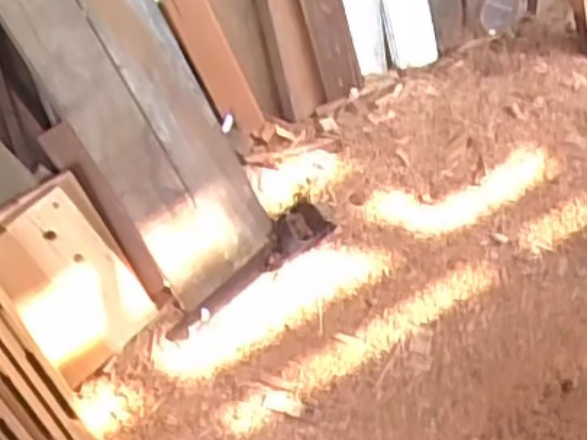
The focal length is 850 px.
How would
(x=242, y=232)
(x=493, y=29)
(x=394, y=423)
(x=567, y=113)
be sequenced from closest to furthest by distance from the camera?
(x=394, y=423) < (x=242, y=232) < (x=567, y=113) < (x=493, y=29)

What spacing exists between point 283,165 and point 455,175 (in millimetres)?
327

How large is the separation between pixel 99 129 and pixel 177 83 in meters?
0.16

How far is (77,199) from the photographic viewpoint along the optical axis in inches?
53.47

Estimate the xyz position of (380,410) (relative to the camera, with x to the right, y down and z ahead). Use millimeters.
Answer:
(136, 298, 1309)

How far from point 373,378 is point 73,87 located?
0.64 metres

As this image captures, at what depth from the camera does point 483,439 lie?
1.29 m

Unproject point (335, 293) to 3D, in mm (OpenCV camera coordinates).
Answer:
(72, 126, 1451)

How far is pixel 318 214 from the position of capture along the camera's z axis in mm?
1519

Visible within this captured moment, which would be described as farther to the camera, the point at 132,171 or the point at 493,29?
the point at 493,29

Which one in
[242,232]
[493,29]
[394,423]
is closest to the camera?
[394,423]

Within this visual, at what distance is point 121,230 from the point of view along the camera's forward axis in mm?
1393

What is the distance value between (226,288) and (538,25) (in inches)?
39.93

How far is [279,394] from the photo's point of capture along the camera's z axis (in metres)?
1.31

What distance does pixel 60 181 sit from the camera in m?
1.34

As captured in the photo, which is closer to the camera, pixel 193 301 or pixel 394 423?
pixel 394 423

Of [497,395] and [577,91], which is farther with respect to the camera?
[577,91]

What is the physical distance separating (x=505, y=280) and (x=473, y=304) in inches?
2.87

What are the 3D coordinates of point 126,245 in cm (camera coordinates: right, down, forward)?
(-27.4, 4.2, 140.6)

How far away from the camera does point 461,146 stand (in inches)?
62.72

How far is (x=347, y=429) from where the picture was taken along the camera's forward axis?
1.29 metres

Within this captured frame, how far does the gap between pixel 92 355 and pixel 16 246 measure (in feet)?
0.73

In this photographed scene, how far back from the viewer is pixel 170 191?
54.01 inches
